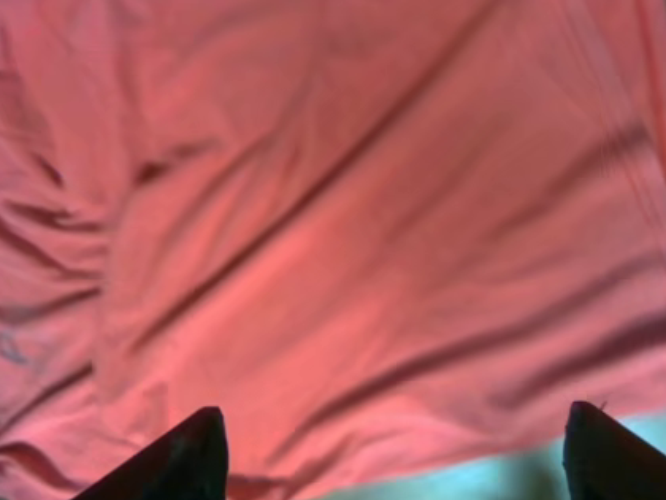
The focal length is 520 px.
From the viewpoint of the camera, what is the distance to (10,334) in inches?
19.27

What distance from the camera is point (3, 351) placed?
0.50 meters

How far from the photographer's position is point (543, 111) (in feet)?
1.06

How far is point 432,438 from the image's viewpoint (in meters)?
0.40

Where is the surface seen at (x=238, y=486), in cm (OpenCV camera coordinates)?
(-8.2, 20.8, 46.1)

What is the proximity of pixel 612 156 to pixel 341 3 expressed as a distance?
0.674ft

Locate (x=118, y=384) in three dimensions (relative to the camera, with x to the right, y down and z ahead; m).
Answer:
(-0.182, 0.116, 0.460)

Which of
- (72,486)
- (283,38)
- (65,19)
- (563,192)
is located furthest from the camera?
(72,486)

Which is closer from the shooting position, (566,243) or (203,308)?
(566,243)

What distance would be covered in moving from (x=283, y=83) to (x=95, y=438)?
365 mm

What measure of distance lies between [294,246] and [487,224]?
14.4 centimetres

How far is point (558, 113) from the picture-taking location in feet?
1.05

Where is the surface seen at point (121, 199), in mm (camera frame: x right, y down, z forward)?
(-163, -39, 421)

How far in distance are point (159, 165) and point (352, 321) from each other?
0.621 feet

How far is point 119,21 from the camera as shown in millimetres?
392

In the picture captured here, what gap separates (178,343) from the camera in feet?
1.44

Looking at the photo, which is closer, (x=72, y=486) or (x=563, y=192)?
(x=563, y=192)

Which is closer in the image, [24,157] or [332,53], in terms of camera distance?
[332,53]

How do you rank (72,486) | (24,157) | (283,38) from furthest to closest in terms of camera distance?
(72,486), (24,157), (283,38)

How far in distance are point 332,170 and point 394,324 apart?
123mm

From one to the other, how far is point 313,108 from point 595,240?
0.707 feet

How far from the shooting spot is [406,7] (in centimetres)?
33.3

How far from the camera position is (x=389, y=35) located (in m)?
0.34
